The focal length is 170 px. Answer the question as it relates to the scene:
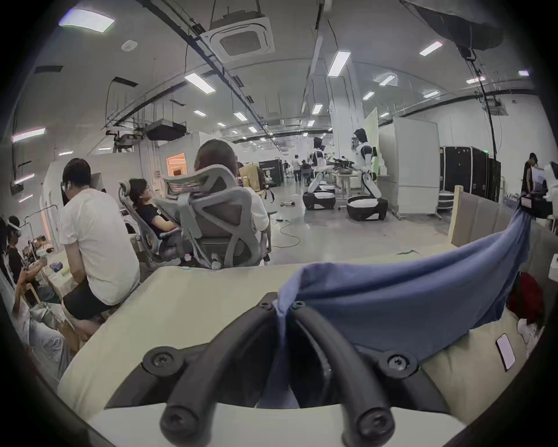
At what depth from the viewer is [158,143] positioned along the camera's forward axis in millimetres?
5474

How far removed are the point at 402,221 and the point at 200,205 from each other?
116.77 inches

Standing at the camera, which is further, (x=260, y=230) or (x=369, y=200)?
(x=369, y=200)

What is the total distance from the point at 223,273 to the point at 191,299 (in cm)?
23.1

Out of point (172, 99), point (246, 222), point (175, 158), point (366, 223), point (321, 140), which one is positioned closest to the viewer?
point (246, 222)

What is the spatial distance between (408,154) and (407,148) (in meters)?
0.118

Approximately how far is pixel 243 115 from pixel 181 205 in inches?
282.61

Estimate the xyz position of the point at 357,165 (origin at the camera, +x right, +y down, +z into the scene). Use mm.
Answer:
(1193, -902, 2274)

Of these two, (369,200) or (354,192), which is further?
(354,192)

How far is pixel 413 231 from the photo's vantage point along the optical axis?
1.925 metres

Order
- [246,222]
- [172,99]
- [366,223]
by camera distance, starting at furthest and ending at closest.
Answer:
[172,99] → [366,223] → [246,222]

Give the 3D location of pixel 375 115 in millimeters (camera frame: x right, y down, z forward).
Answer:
(1924, -2188, 2493)

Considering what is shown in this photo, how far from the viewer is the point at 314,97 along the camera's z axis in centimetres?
494.3

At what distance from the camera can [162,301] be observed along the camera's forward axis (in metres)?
0.601

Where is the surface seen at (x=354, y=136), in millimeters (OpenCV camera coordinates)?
(2434, -2851, 4554)

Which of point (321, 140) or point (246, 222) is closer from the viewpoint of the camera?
point (246, 222)

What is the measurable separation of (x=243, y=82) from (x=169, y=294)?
7.057 m

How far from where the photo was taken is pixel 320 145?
3.196 metres

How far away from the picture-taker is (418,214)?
240.1 centimetres

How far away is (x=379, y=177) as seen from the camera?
9.775 ft

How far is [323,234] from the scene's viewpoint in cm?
230.5

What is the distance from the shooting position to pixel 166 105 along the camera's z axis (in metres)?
4.308

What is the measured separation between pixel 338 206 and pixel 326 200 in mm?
314
